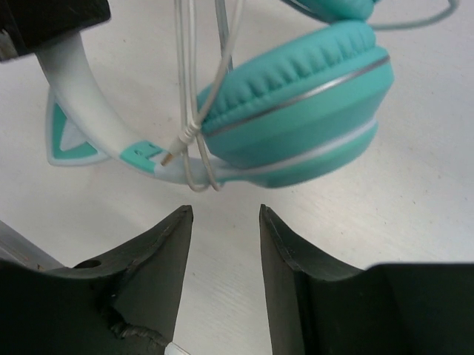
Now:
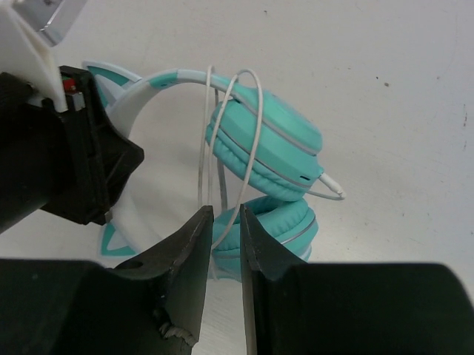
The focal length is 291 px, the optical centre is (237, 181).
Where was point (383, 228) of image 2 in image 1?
[457, 175]
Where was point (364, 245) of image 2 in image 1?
[431, 193]
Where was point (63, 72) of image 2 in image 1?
moved
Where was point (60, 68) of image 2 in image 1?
out of view
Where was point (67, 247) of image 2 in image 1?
[94, 165]
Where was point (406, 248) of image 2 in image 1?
out of view
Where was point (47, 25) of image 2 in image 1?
moved
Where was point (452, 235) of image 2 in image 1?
out of view
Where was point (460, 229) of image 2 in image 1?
out of view
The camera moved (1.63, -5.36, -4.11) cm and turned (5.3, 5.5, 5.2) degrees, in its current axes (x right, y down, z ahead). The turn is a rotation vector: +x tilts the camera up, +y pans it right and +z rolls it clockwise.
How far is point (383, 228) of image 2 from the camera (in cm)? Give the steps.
In image 1: (457, 175)
Lens distortion: small
With the camera's turn undone = (457, 175) rotated by (-5.3, -5.5, -5.2) degrees = (416, 184)
Parallax in y = 184 - 228 = -44 px
Pixels from centre = 184 - 181 = 3 px
Depth = (focal length * move down - pixels from centre * move ahead) / parallax = (291 * (-5.36) - 3 * (-4.11)) / (-44) = (-1559.76 - (-12.33)) / (-44) = -1547.43 / (-44) = 35.2 cm
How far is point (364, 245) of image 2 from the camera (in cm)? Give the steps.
In image 1: (431, 193)
Lens distortion: small
With the camera's turn undone = (431, 193) rotated by (-5.3, -5.5, -5.2) degrees = (395, 203)
Parallax in y = 203 - 245 = -42 px
Pixels from centre = 203 - 181 = 22 px
Depth = (focal length * move down - pixels from centre * move ahead) / parallax = (291 * (-5.36) - 22 * (-4.11)) / (-42) = (-1559.76 - (-90.42)) / (-42) = -1469.34 / (-42) = 35.0 cm
